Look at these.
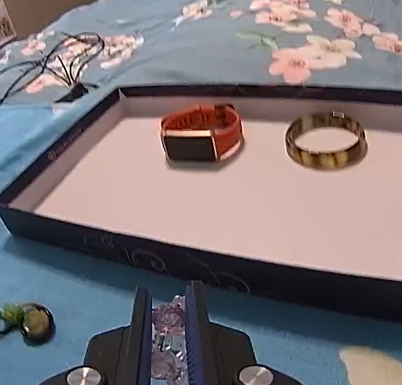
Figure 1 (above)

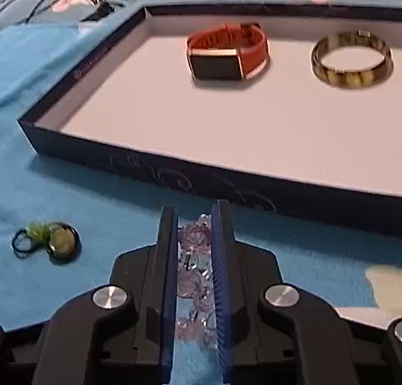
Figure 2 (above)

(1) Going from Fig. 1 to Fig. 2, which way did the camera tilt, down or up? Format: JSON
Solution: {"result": "down"}
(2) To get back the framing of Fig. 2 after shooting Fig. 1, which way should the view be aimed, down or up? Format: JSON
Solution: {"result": "down"}
